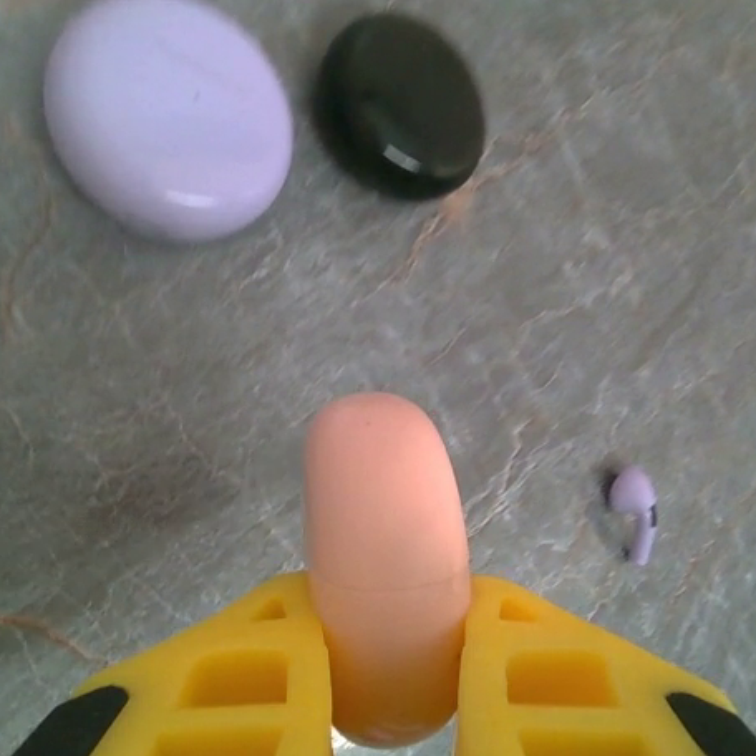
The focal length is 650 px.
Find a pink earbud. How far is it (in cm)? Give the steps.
Pixel: (630, 491)
Opposite edges: (626, 469), (645, 563)
Span in the image = sqrt((645 - 626)^2 + (563 - 469)^2) = 96 px
Actual span ≈ 3.2 cm
Depth = focal length * actual span / span in the image = 650 * 3.2 / 96 = 21.7 cm
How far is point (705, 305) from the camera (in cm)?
27.4
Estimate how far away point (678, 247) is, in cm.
26.7
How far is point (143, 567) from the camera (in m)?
0.129
